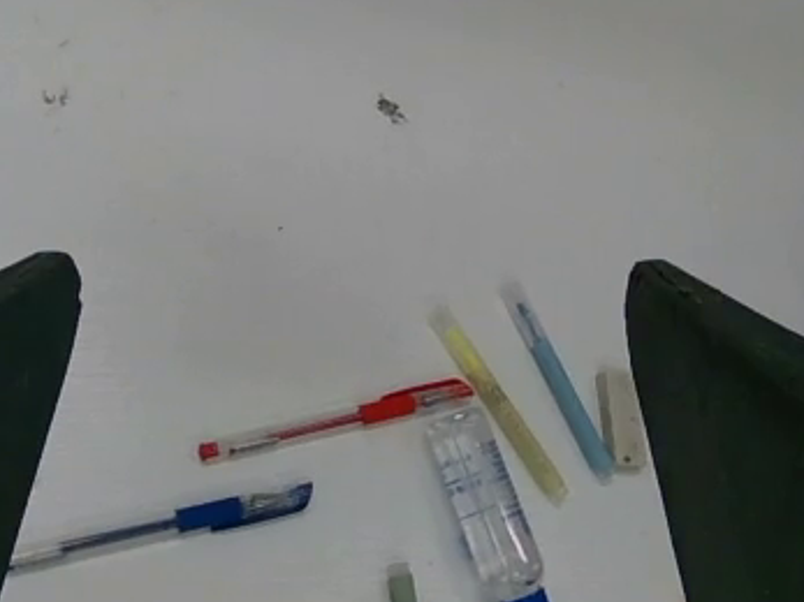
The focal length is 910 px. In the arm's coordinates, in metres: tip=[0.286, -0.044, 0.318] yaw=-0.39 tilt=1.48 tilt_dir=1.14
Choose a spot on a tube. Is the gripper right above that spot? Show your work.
Tube: at (487, 515)
Where the gripper would land: (102, 572)
Error right in the picture: about 0.178 m
Error up in the picture: about 0.037 m
Picture right, in the arm's axes = (cos(yaw), sin(yaw)) = (cos(-0.39), sin(-0.39)) = (0.925, -0.380)
Picture up, in the arm's axes = (-sin(yaw), cos(yaw)) = (0.380, 0.925)
Move = error right * picture right + error up * picture up = 0.178 * (0.925, -0.380) + 0.037 * (0.380, 0.925) = (0.179, -0.033) m
Goal = tip + move = (0.286, -0.044) + (0.179, -0.033) = (0.465, -0.077) m
Length of the move = sqrt(0.179^2 + (-0.033)^2) = 0.182 m
Lined up (within 0.02 m)? 0.182 >= 0.02, so no
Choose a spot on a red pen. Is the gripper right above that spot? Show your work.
Red pen: at (344, 420)
Where the gripper would land: (102, 572)
Error right in the picture: about 0.105 m
Error up in the picture: about 0.078 m
Picture right, in the arm's axes = (cos(yaw), sin(yaw)) = (cos(-0.39), sin(-0.39)) = (0.925, -0.380)
Picture up, in the arm's axes = (-sin(yaw), cos(yaw)) = (0.380, 0.925)
Move = error right * picture right + error up * picture up = 0.105 * (0.925, -0.380) + 0.078 * (0.380, 0.925) = (0.127, 0.032) m
Goal = tip + move = (0.286, -0.044) + (0.127, 0.032) = (0.413, -0.012) m
Length of the move = sqrt(0.127^2 + 0.032^2) = 0.131 m
Lined up (within 0.02 m)? 0.131 >= 0.02, so no
